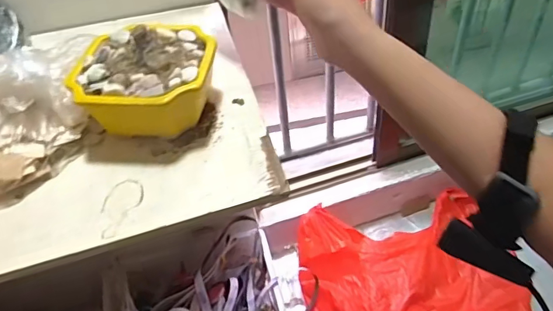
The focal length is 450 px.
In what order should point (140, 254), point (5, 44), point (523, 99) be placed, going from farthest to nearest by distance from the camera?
point (523, 99) → point (140, 254) → point (5, 44)

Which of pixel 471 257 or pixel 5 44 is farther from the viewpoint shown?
pixel 5 44

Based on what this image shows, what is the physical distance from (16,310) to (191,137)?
0.674 metres

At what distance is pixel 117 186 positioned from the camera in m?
0.363

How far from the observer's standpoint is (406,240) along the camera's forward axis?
921mm

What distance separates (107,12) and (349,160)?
0.641m

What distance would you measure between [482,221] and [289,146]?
701 millimetres

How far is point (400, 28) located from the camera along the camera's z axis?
71.7 centimetres

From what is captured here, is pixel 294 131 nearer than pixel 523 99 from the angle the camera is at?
Yes

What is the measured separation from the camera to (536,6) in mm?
953

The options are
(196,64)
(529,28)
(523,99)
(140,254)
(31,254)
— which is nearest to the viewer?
(31,254)

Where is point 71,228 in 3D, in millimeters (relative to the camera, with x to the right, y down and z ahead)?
(-148, 52, 340)

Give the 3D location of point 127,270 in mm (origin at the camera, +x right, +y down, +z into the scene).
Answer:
(-260, 201, 823)

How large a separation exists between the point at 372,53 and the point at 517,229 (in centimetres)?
17.4

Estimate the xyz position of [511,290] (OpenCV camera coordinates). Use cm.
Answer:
(44.3, 25.2, 82.8)

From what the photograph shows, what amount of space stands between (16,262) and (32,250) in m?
0.012

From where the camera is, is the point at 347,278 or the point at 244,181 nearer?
the point at 244,181

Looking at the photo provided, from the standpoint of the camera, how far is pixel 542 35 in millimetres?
1089

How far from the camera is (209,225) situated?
85.5 cm

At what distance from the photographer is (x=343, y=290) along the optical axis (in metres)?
0.853

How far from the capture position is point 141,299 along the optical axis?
82.1 centimetres

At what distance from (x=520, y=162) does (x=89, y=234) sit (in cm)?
31.5

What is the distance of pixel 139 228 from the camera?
1.109 feet
